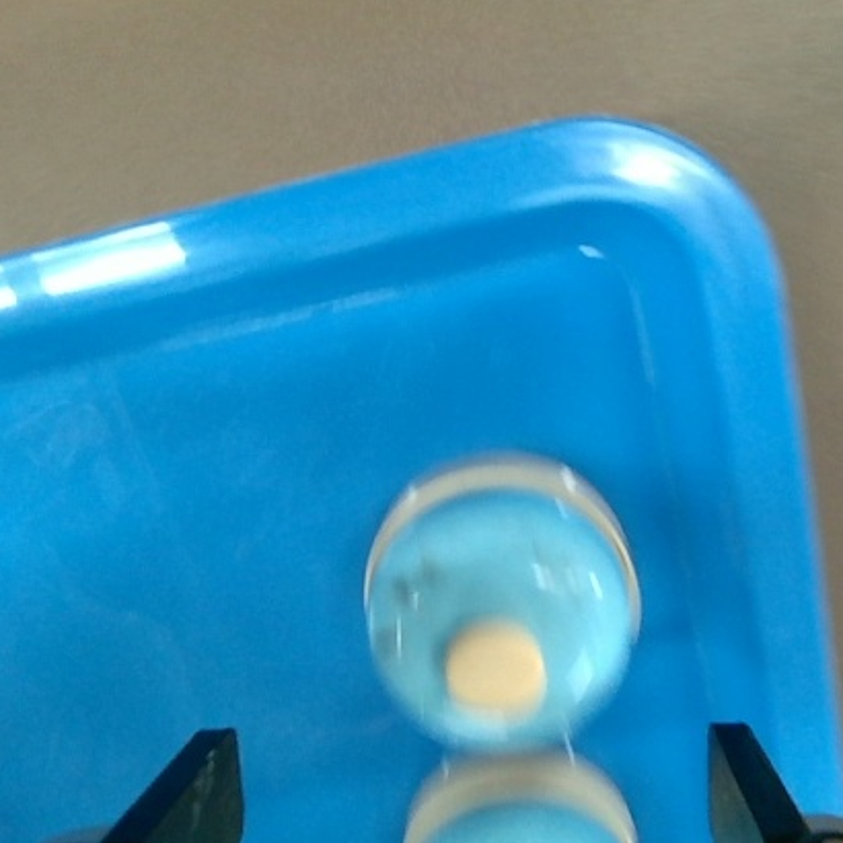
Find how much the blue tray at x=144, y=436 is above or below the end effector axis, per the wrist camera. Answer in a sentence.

Go 6.0 cm up.

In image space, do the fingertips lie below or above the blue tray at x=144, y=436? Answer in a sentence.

The fingertips appear below the blue tray at x=144, y=436 in the image.

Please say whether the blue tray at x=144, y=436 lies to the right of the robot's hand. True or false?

false

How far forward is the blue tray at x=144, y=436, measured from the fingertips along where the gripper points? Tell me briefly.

About 3.3 cm.

